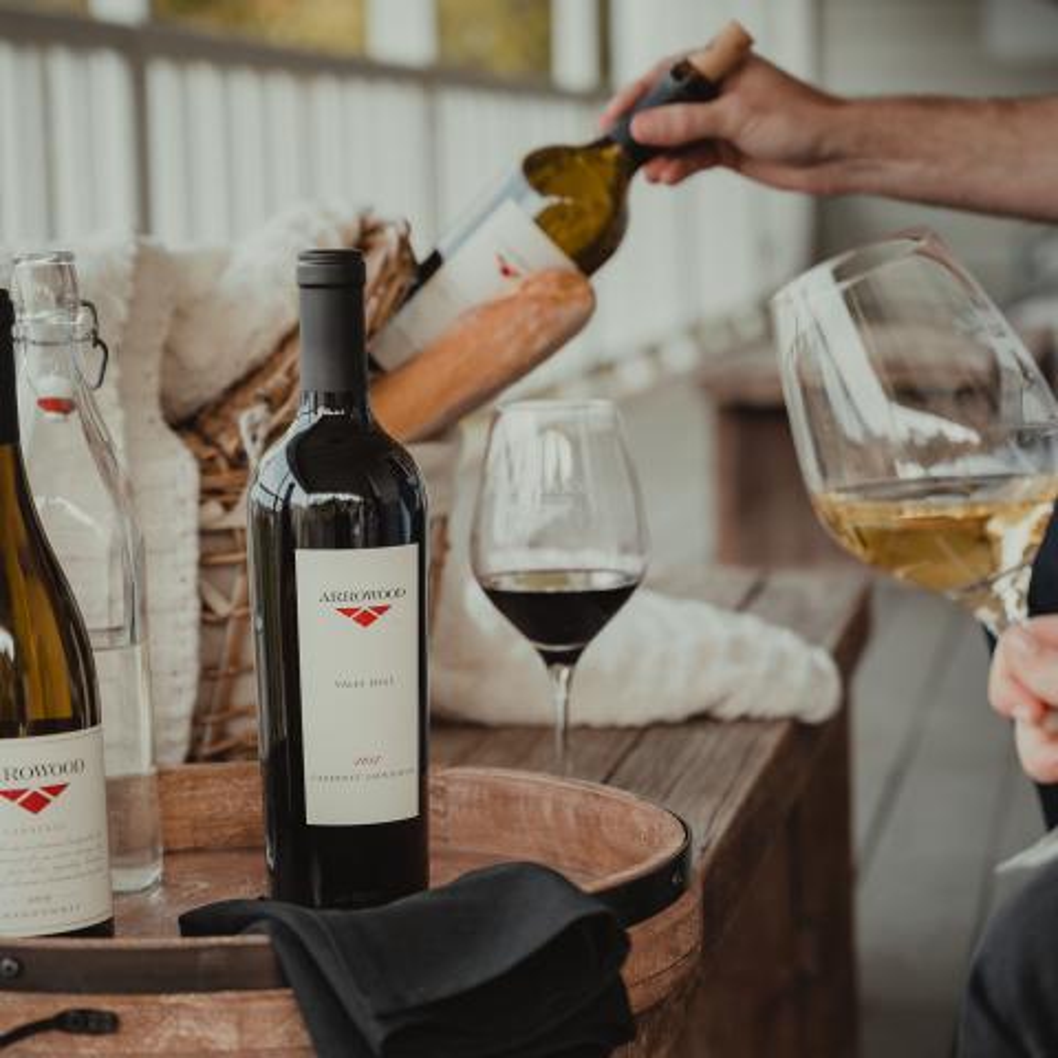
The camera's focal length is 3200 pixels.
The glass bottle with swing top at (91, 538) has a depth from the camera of 1622 mm.
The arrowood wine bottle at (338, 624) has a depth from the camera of 1468 mm.
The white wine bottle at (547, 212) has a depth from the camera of 2059 mm.
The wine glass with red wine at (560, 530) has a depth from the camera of 1702 mm.
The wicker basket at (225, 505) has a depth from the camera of 1829 mm.
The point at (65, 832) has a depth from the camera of 1447 mm.
